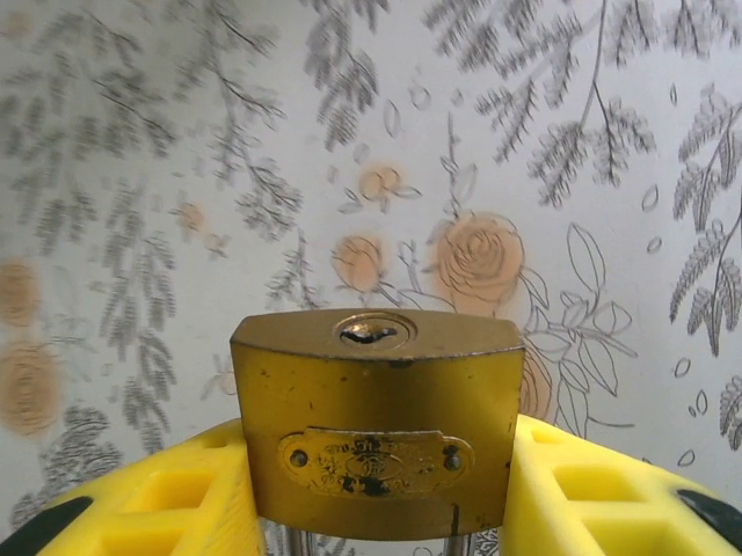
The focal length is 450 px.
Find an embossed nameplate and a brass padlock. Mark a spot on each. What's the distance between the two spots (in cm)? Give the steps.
Embossed nameplate: pixel (333, 462), depth ≈ 7.4 cm
Brass padlock: pixel (369, 408), depth ≈ 7.0 cm
Gap across the image ≈ 1.2 cm
Depth gap = 7.4 − 7.0 = 0.4 cm
Straight-line distance = √(gap across the image² + depth gap²) = √(1.2² + 0.4²) = 1.3 cm
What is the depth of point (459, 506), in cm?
7.7
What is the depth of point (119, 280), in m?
0.180
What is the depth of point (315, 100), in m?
0.157
